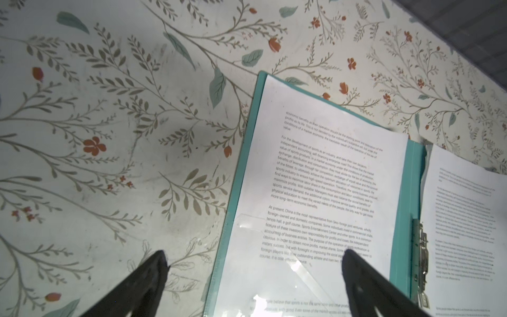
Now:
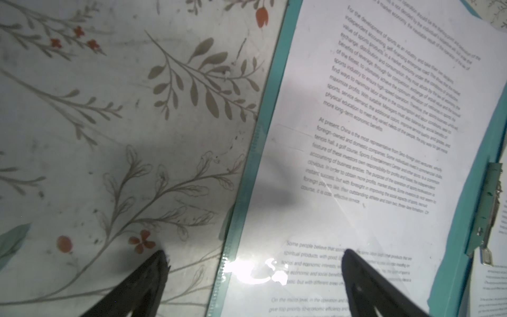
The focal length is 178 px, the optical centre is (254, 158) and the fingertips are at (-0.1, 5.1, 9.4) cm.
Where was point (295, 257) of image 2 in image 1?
[259, 311]
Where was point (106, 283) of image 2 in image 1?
out of view
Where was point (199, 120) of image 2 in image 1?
[188, 218]
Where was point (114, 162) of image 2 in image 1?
[135, 251]
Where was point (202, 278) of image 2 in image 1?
out of view
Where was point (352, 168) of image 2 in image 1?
[297, 237]
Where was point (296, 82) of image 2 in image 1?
[251, 185]
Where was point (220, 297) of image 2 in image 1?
out of view
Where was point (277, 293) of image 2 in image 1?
out of view
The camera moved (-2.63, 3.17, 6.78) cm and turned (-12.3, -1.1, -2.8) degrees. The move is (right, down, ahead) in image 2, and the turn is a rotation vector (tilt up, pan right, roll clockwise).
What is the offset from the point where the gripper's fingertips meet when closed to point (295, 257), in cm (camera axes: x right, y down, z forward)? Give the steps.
In image 1: (259, 311)
Lens distortion: small
Without the rotation = (259, 311) rotated by (12.3, 1.1, 2.8) degrees = (256, 254)
Disparity in x = 256 - 295 = -39 px
Pixels from centre = 256 - 254 = 2 px
Depth = (focal length · move right - pixels from centre · move ahead) / disparity = (178 · (-2.63) - 2 · 6.78) / (-39) = (-468.14 - 13.56) / (-39) = -481.7 / (-39) = 12.4 cm
Right of the camera ≈ 2.9 cm
Down from the camera ≈ 6.4 cm
Offset = (right, down, depth) - fingertips = (2.9, 6.4, 12.4) - (-0.1, 5.1, 9.4) = (3.0, 1.3, 3.0) cm
Between the fingers? no
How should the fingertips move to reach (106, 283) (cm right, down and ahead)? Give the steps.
In image 1: out of view, so can't triangulate
Estimated depth ≈ 9.2 cm
Right of the camera ≈ -7.7 cm
Down from the camera ≈ 6.1 cm
Offset = (right, down, depth) - fingertips = (-7.7, 6.1, 9.2) - (-0.1, 5.1, 9.4) = (-7.6, 1.0, -0.2) cm
Between the fingers? no
